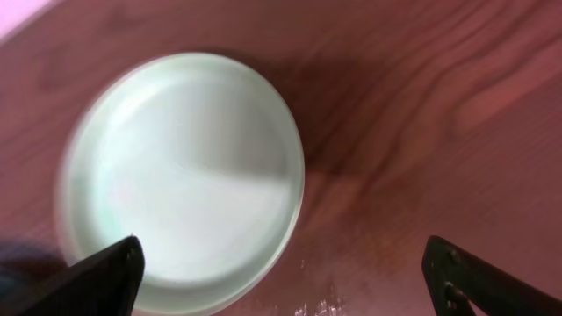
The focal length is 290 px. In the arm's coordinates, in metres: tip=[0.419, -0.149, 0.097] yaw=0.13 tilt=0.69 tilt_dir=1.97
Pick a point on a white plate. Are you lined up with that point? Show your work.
White plate: pixel (182, 176)
Where the gripper would land if lowered straight down: (312, 241)
Error right in the image ≈ -0.100 m
Error up in the image ≈ 0.047 m
Image right, in the arm's axes = (cos(yaw), sin(yaw)) = (cos(0.13), sin(0.13)) = (0.992, 0.130)
Image up, in the arm's axes = (-sin(yaw), cos(yaw)) = (-0.130, 0.992)
Move = error right × image right + error up × image up = -0.100 × (0.992, 0.130) + 0.047 × (-0.130, 0.992) = (-0.105, 0.034) m
Goal = tip + move = (0.419, -0.149) + (-0.105, 0.034) = (0.314, -0.115) m
Length of the move = √((-0.105)² + 0.034²) = 0.110 m
Lined up (within 0.02 m)? 0.110 ≥ 0.02, so no
